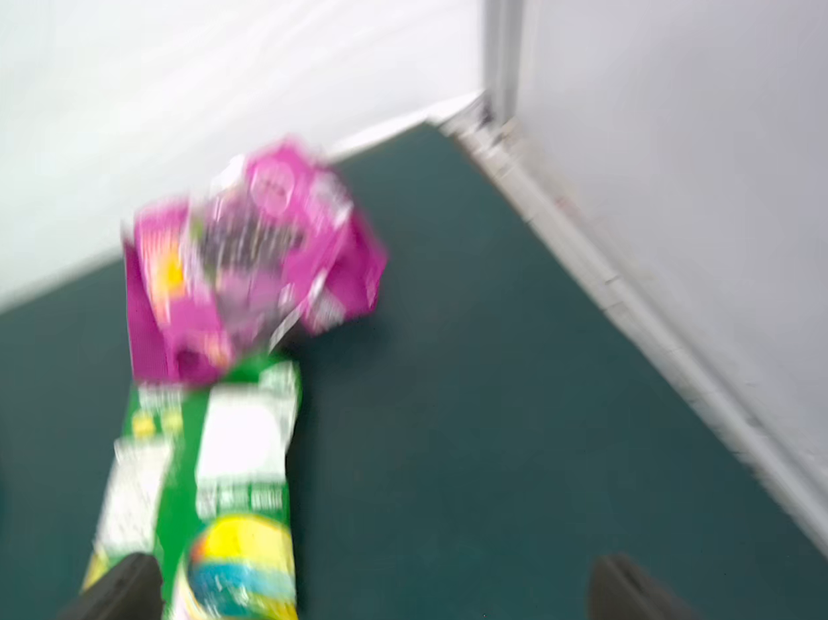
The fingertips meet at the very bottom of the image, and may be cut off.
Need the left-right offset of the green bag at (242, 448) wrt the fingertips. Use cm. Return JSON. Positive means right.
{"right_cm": -7.2}
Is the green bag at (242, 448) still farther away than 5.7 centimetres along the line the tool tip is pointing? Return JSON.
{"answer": true}
